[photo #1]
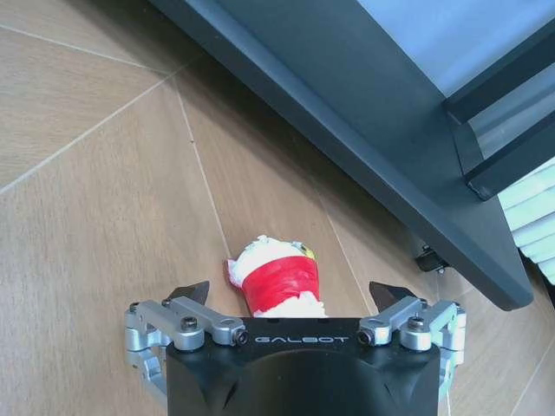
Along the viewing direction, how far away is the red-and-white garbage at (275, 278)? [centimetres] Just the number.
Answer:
21.5
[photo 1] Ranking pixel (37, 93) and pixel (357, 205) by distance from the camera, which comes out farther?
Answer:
pixel (357, 205)
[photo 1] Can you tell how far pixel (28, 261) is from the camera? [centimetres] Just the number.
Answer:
17.6
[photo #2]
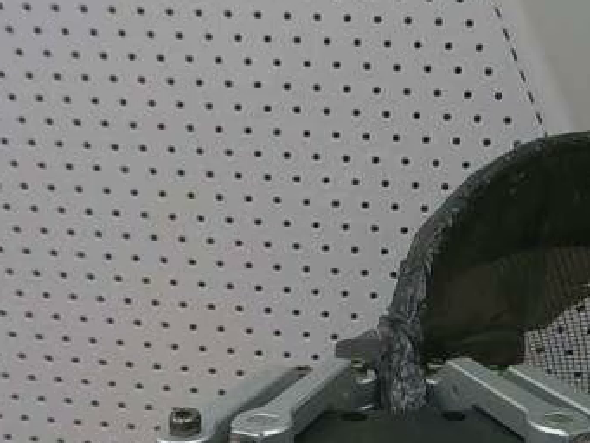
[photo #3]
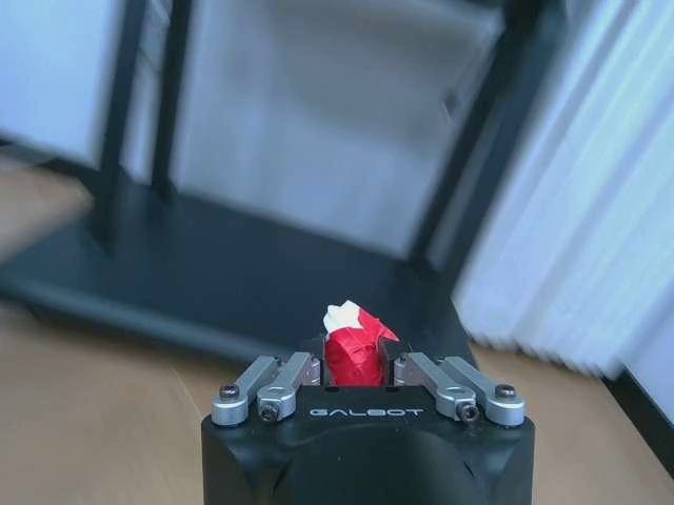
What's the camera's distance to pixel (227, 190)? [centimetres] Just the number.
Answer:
90.6
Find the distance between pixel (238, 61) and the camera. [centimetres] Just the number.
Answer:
79.6
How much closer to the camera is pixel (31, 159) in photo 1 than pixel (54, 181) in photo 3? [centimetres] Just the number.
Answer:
72.5
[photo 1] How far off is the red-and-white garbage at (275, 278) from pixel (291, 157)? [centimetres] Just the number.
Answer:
18.6
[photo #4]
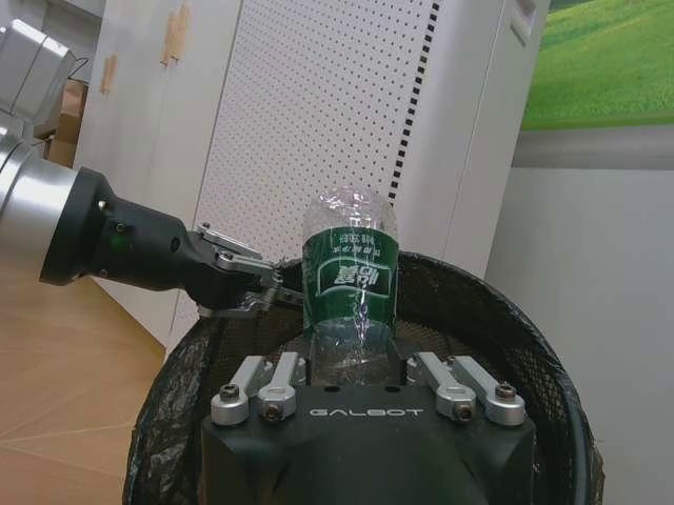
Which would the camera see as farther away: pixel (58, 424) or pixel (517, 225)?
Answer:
pixel (517, 225)
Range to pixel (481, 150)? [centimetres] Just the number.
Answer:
62.5
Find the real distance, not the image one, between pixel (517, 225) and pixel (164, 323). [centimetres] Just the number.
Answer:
86.9
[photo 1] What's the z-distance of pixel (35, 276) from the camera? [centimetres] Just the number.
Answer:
17.5
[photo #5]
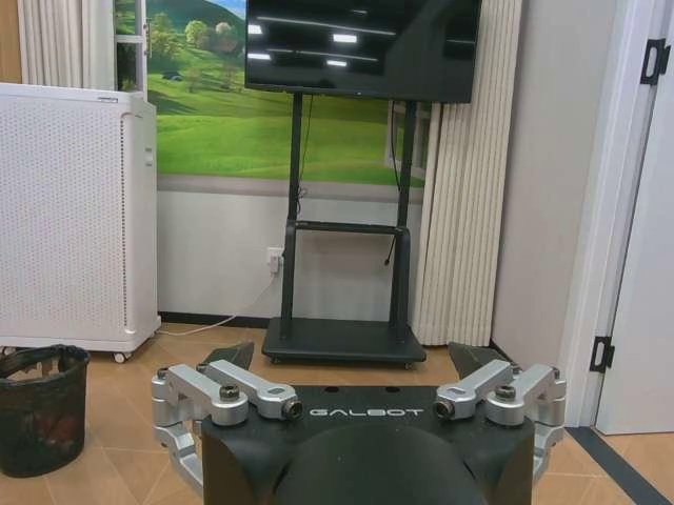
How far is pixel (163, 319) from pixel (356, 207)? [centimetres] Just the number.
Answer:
115.4
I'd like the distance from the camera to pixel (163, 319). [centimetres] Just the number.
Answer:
214.0
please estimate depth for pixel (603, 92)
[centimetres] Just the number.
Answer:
126.4
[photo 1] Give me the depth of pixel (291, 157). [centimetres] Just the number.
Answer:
37.1
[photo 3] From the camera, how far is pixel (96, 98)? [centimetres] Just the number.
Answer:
85.1
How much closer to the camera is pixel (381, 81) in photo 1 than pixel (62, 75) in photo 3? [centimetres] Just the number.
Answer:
42.9
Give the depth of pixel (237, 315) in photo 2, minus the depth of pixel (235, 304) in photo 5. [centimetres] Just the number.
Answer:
-167.6
